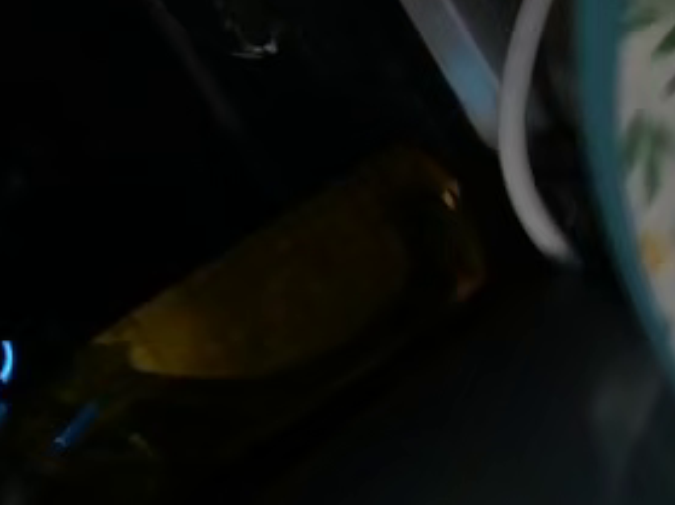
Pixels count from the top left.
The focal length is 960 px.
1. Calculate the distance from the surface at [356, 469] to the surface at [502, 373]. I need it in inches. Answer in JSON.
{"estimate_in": 2}
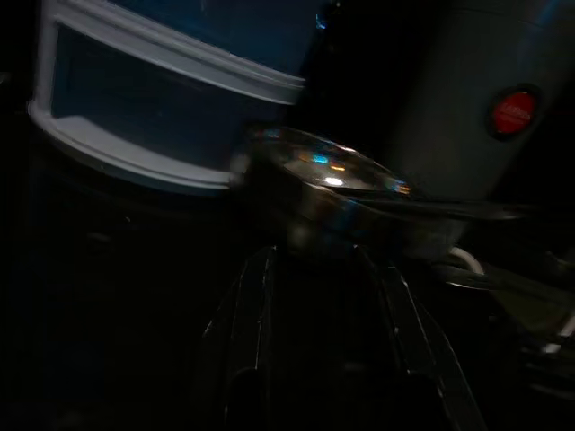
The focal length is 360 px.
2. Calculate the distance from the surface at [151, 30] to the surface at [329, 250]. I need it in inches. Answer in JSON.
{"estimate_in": 8}
